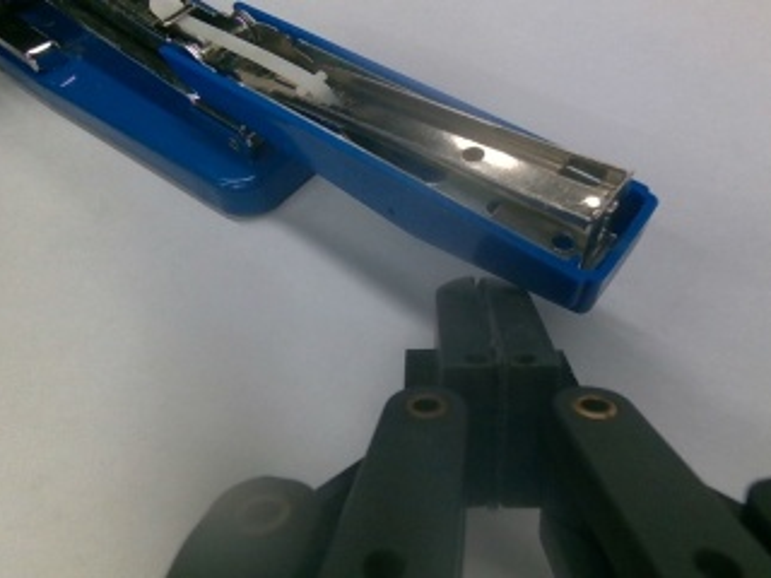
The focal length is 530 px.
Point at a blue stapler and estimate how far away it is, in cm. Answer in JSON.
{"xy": [244, 107], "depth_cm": 11.5}
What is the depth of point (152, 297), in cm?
12.3
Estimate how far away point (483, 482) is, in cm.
7.5
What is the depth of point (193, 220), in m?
0.135
